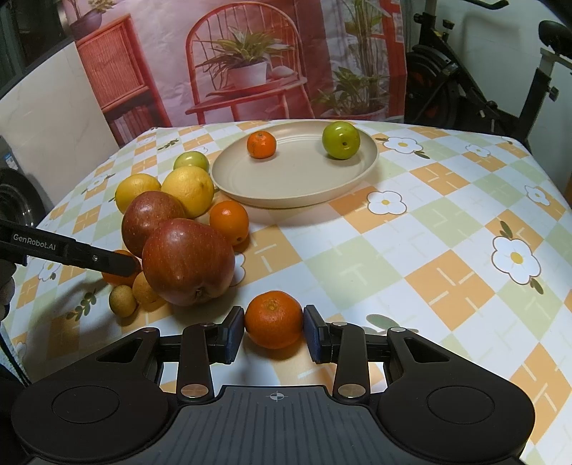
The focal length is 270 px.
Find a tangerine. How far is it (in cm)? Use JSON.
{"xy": [262, 144], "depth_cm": 32.6}
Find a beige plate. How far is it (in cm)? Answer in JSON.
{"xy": [293, 179], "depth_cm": 29.4}
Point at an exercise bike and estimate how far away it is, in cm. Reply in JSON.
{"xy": [462, 73], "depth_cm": 70.7}
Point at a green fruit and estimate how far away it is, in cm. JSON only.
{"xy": [340, 140], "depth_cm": 28.1}
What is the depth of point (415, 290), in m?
0.17
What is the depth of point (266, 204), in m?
0.25
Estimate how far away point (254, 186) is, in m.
0.30
